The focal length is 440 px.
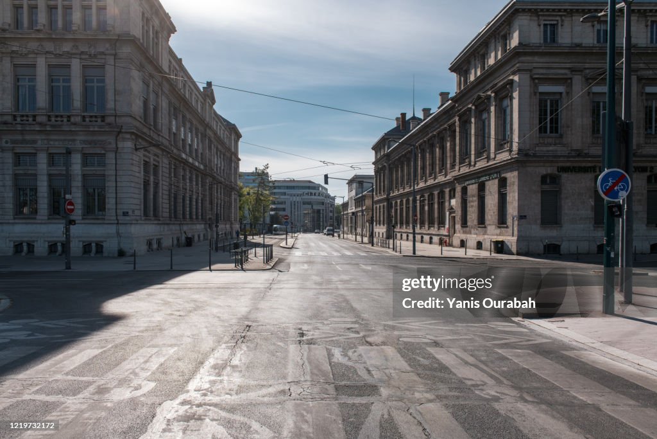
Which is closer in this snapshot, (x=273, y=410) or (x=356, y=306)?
(x=273, y=410)

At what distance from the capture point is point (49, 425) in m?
4.46

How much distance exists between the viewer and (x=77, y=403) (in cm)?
502

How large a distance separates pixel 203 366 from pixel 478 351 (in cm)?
450

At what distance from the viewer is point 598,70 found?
3162cm

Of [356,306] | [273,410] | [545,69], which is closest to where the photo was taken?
[273,410]

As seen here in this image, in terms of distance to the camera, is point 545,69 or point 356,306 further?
point 545,69

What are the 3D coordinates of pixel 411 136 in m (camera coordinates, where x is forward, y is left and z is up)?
(63.03, -11.99, 11.95)

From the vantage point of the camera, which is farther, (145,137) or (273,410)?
(145,137)

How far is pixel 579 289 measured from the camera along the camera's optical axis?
14.5 metres

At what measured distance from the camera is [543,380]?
595 centimetres

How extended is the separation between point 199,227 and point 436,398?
5459 centimetres

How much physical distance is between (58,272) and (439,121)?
1637 inches

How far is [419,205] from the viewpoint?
196 ft

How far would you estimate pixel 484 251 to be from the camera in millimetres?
36781

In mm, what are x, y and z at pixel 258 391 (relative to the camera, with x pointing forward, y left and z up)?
(5461, 871, -2142)

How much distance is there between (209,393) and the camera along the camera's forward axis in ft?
17.5

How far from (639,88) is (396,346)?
1403 inches

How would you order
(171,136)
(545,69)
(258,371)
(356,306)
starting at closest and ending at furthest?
(258,371) → (356,306) → (545,69) → (171,136)

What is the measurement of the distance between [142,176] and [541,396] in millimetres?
33331

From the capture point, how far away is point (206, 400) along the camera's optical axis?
202 inches

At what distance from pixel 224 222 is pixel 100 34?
48618 mm

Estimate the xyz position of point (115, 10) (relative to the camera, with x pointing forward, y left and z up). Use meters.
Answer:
(31.06, 15.18, 14.83)
